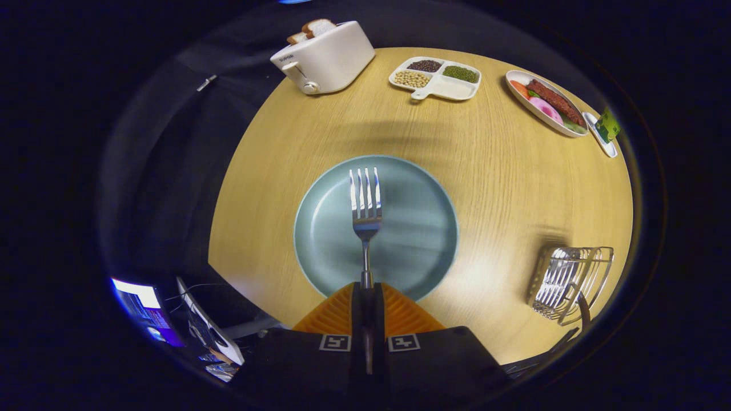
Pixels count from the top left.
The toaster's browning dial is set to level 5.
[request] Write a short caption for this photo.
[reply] Robot gripper at a wooden dining table
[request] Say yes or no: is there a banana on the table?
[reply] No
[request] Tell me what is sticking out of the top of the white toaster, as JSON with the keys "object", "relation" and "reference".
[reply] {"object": "slices of bread", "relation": "in", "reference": "white toaster"}
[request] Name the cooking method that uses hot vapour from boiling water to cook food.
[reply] Steaming
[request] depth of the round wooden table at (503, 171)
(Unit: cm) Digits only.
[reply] 20.2
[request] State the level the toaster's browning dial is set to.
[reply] Level 5
